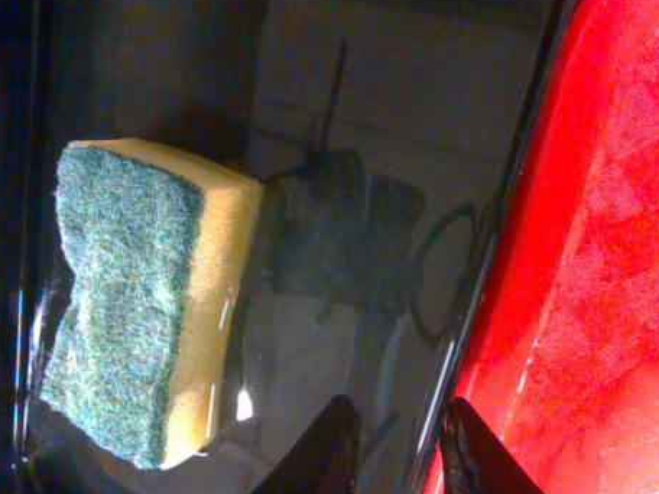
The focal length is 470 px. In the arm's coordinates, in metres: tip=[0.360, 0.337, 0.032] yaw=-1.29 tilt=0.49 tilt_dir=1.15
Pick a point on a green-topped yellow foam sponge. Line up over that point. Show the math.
Green-topped yellow foam sponge: at (158, 211)
Spot straight below the gripper: (446, 359)
Gap right in the picture ≈ -0.073 m
Gap up in the picture ≈ 0.041 m
Picture right, in the arm's axes = (cos(yaw), sin(yaw)) = (cos(-1.29), sin(-1.29)) = (0.277, -0.961)
Picture up, in the arm's axes = (-sin(yaw), cos(yaw)) = (0.961, 0.277)
Move = gap right × picture right + gap up × picture up = -0.073 × (0.277, -0.961) + 0.041 × (0.961, 0.277) = (0.019, 0.082) m
New position = tip + move = (0.360, 0.337) + (0.019, 0.082) = (0.379, 0.419) m
Distance to move = √(0.019² + 0.082²) = 0.084 m
Lined up already (within 0.02 m)? 0.084 ≥ 0.02, so no
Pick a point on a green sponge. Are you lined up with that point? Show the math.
Green sponge: at (129, 207)
Spot straight below the gripper: (446, 359)
Gap right in the picture ≈ -0.083 m
Gap up in the picture ≈ 0.042 m
Picture right, in the arm's axes = (cos(yaw), sin(yaw)) = (cos(-1.29), sin(-1.29)) = (0.277, -0.961)
Picture up, in the arm's axes = (-sin(yaw), cos(yaw)) = (0.961, 0.277)
Move = gap right × picture right + gap up × picture up = -0.083 × (0.277, -0.961) + 0.042 × (0.961, 0.277) = (0.017, 0.091) m
New position = tip + move = (0.360, 0.337) + (0.017, 0.091) = (0.377, 0.428) m
Distance to move = √(0.017² + 0.091²) = 0.093 m
Lined up (within 0.02 m)? 0.093 ≥ 0.02, so no
